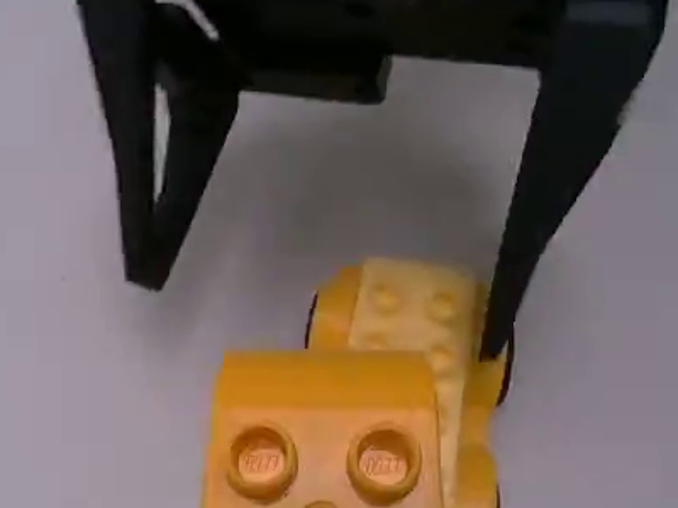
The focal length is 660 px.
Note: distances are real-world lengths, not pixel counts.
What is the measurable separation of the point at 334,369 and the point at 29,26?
0.290 meters

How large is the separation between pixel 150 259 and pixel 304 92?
0.236ft

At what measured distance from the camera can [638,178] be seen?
261 millimetres

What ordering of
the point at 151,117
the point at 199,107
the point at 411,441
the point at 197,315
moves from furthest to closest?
the point at 197,315 → the point at 199,107 → the point at 151,117 → the point at 411,441

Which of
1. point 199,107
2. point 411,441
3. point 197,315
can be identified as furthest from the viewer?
point 197,315

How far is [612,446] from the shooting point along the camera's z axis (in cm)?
19.9

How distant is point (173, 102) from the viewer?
20.0 centimetres

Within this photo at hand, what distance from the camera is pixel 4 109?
0.928ft

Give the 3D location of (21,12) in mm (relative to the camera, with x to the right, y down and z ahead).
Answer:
(-152, -115, 320)

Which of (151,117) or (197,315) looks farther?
(197,315)

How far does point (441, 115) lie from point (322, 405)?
211 millimetres

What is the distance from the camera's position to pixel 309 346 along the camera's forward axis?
188mm

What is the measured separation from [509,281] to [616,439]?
85 millimetres

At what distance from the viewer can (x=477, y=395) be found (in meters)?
0.182

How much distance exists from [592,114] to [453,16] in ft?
0.130

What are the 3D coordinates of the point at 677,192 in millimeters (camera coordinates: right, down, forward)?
(128, -23, 257)

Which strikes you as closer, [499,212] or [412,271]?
[412,271]

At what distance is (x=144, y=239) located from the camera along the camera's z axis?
0.176 meters

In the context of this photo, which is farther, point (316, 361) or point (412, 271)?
point (412, 271)

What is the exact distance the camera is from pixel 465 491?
0.513 feet

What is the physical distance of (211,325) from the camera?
222 mm

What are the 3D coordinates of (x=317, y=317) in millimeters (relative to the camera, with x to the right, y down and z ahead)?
(-6, 18, 190)

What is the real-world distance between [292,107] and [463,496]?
18.1 cm
